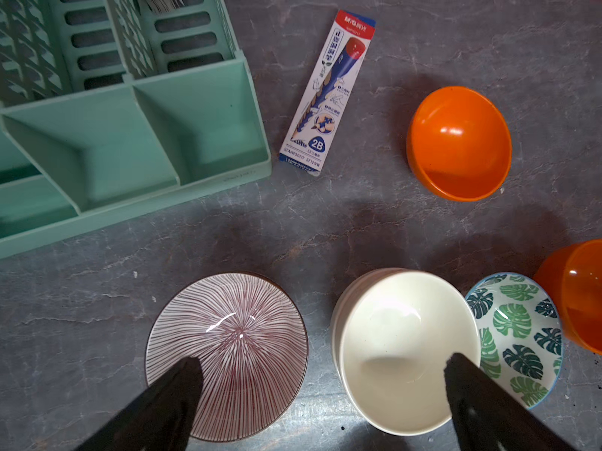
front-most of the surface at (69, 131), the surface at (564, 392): The surface at (69, 131)
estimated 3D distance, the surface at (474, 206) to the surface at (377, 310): 18cm
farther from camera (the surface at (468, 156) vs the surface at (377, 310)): The surface at (468, 156)
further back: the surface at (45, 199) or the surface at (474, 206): The surface at (474, 206)
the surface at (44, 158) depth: 20cm
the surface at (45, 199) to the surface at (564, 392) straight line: 58cm
